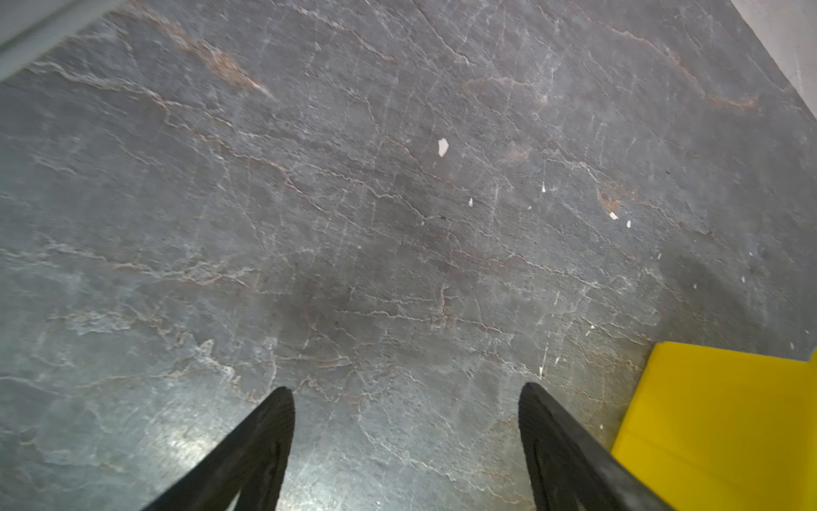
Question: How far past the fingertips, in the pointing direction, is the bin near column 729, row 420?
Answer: 23 millimetres

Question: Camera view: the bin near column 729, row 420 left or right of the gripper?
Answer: right

